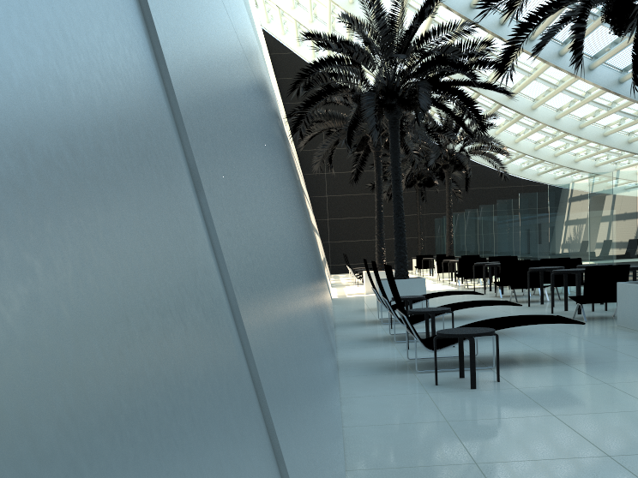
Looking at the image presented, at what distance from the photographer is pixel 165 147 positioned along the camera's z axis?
1689 mm

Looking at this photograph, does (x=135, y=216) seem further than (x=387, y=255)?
No

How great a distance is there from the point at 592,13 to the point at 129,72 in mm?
19773

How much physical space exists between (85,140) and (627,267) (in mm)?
11788

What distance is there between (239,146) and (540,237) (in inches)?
738

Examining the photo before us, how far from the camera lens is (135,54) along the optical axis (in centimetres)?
167

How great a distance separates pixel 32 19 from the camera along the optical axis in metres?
1.01

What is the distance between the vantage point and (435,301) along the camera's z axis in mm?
17771

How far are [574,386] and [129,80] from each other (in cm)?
596

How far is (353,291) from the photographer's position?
925 inches

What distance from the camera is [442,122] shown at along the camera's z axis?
29.2m

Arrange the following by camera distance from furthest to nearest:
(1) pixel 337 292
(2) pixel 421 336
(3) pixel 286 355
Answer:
(1) pixel 337 292
(2) pixel 421 336
(3) pixel 286 355

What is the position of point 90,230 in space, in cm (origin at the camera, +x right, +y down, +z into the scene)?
(-29, -1, 96)

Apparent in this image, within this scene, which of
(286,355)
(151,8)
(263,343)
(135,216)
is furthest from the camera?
(286,355)

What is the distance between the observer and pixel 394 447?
4884 millimetres

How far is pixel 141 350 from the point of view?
101 cm

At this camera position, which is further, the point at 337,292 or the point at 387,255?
the point at 387,255

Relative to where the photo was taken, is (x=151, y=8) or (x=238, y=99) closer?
(x=151, y=8)

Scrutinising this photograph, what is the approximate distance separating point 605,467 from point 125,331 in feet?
12.9

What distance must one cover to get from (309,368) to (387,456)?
1189 mm

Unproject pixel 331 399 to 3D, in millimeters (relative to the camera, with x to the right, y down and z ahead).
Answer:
(85, 1118, 5121)

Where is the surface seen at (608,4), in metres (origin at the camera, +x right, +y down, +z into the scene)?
(4.13, -3.31, 11.13)

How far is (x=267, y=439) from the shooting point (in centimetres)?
187
